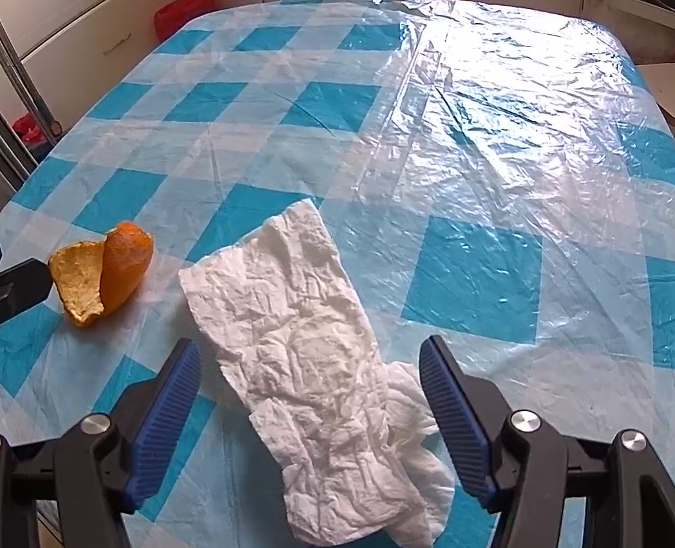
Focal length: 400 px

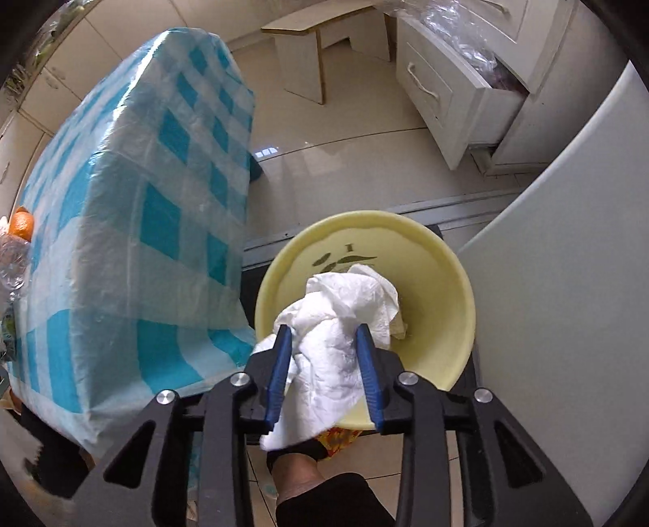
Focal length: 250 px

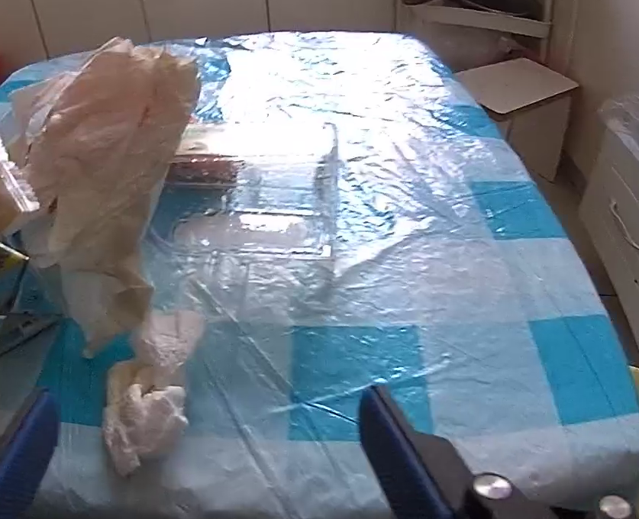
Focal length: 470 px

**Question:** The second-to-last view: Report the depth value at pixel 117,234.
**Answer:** 11.8cm

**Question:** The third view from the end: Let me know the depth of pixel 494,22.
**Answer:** 28.9cm

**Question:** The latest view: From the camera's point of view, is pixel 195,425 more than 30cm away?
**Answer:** no

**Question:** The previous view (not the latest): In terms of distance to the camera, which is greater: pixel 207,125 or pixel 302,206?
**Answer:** pixel 302,206

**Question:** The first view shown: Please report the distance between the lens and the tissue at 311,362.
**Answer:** 13.5cm

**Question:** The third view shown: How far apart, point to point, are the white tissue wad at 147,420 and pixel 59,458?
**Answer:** 4.6cm

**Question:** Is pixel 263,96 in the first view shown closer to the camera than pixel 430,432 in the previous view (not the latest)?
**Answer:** no

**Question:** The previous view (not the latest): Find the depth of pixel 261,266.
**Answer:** 51.6cm

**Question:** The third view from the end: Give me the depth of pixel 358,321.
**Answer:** 14.5cm

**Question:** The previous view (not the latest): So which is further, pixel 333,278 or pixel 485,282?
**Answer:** pixel 485,282

